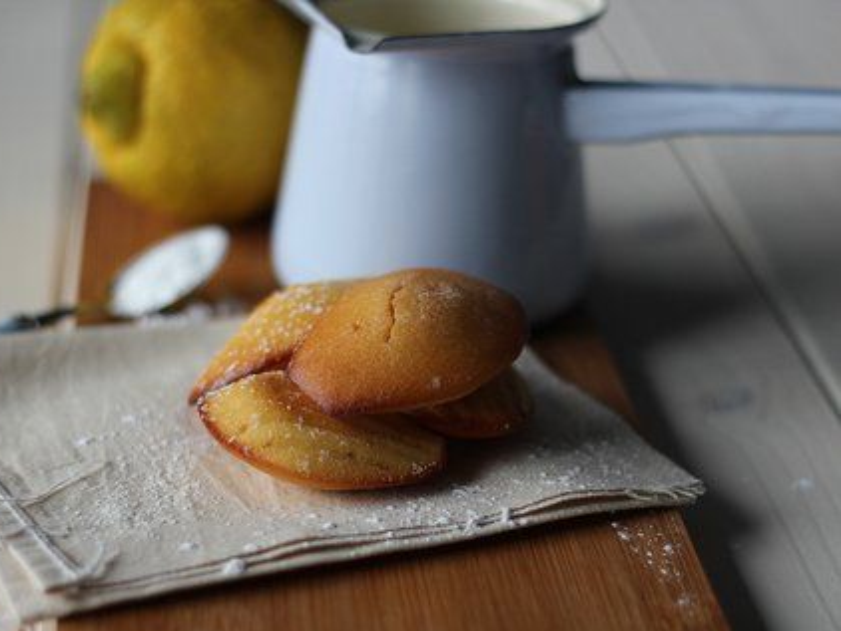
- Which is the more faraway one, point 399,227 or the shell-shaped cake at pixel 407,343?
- point 399,227
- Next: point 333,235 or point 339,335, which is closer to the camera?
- point 339,335
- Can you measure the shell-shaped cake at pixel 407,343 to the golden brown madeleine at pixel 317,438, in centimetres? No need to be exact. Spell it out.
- four centimetres
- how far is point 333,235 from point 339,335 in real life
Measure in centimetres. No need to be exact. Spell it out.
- eleven centimetres
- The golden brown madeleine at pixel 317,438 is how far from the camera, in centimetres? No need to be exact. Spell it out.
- fifty-six centimetres
